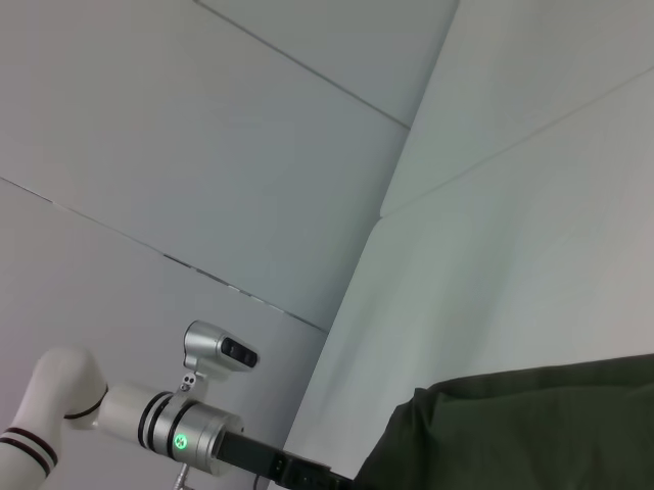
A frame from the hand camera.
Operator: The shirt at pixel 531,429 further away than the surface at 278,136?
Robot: No.
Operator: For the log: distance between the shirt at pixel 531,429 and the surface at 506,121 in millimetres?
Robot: The vector from the shirt at pixel 531,429 to the surface at 506,121 has a length of 428 mm.
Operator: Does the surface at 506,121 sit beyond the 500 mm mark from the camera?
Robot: Yes.
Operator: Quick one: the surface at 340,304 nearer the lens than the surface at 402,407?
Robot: No.
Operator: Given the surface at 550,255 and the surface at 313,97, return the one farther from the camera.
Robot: Depth comparison of the surface at 550,255 and the surface at 313,97: the farther is the surface at 313,97.
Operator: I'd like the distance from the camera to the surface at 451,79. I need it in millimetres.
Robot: The depth at the surface at 451,79 is 1042 mm.
